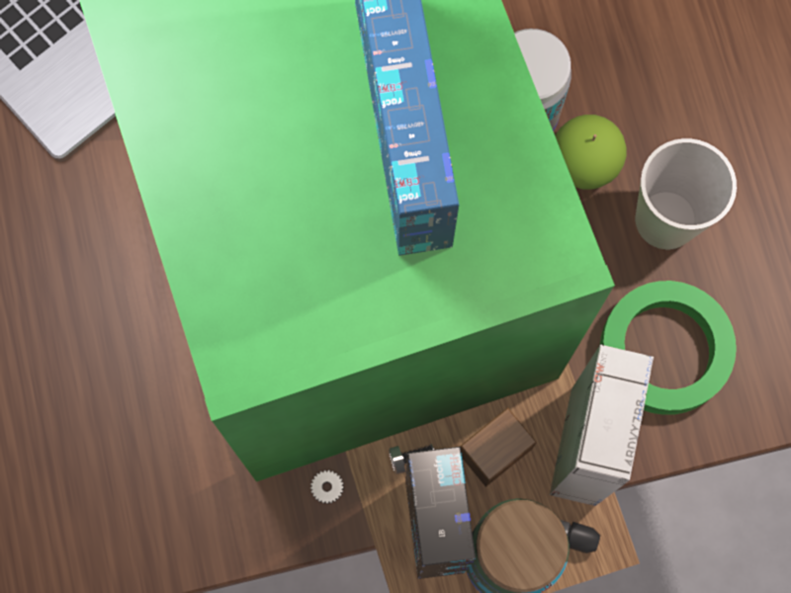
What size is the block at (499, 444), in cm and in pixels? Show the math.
Actual span: about 5.4 cm
Edge pixels: (471, 468), (522, 426)
Apparent span = sqrt((522 - 471)^2 + (468 - 426)^2) = 66 px
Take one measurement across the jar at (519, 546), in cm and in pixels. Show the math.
Actual span: about 6.8 cm
Edge pixels: (474, 546), (568, 546)
Apparent span = 568 - 474 = 94 px
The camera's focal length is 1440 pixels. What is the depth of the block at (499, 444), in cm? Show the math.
Distance = focal length * actual span / apparent span = 1440 * 5.4 / 66 = 117.8 cm
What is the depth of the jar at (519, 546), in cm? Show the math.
Distance = focal length * actual span / apparent span = 1440 * 6.8 / 94 = 104.2 cm
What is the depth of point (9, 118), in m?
1.277
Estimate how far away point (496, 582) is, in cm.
104.4
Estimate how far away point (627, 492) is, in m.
1.962
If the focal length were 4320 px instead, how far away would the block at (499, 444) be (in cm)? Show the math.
Distance = focal length * actual span / apparent span = 4320 * 5.4 / 66 = 353.5 cm
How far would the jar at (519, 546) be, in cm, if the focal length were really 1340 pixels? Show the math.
Distance = focal length * actual span / apparent span = 1340 * 6.8 / 94 = 96.9 cm
